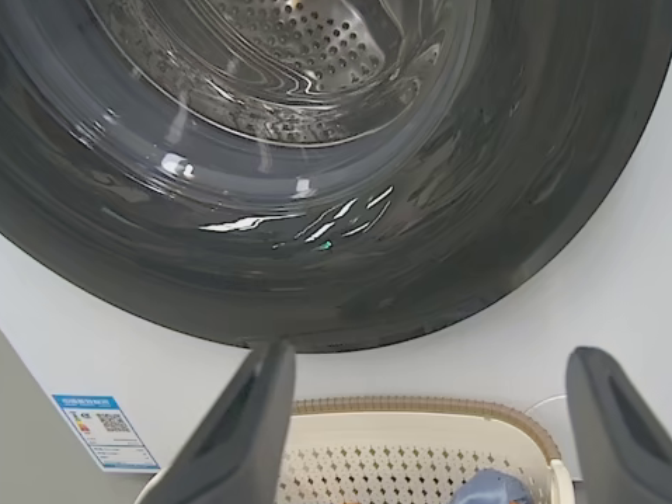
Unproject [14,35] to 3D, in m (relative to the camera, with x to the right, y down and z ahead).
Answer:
(-0.193, -0.130, 0.439)

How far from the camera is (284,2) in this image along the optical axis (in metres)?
0.433

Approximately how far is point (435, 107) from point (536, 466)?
256mm

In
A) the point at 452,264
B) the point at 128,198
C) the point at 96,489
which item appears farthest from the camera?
the point at 96,489

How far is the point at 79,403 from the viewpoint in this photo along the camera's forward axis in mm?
638

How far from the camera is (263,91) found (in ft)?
1.538

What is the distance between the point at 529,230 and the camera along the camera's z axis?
37.0 centimetres

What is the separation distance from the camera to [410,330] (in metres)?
0.438

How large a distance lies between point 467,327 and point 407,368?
6.4 centimetres

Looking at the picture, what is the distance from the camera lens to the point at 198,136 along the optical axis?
482mm

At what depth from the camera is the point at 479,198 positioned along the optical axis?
37.6cm

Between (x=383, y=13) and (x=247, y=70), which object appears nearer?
(x=383, y=13)

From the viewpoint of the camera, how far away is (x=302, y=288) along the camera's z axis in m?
0.443

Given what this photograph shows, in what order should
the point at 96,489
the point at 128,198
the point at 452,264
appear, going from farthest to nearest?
the point at 96,489, the point at 128,198, the point at 452,264

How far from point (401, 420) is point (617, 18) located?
338 mm

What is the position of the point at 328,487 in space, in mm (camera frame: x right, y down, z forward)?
(-4, 197, 578)

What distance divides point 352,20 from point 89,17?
0.169 meters

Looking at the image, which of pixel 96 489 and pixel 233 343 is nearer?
pixel 233 343

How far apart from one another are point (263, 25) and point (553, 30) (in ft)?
0.657

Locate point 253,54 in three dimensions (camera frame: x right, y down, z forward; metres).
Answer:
(-0.052, -0.127, 0.459)

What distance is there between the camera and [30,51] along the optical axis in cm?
44.5

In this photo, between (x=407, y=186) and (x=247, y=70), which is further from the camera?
(x=247, y=70)

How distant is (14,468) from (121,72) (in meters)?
0.485
